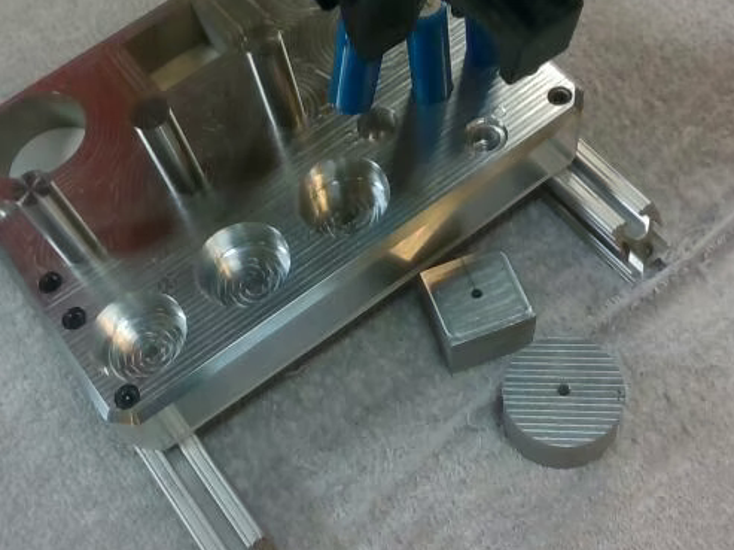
After the wrist spins the camera 360 degrees about its viewing axis, where does the ribbed metal disc at (562, 400) appear, left or right?
a. right
b. left
a. right

If you slide a sheet of paper down over the printed photo from its top edge, which of the ribbed metal disc at (562, 400) or the square metal block at (477, 306) gets hidden first?
a. the square metal block
b. the ribbed metal disc
a. the square metal block

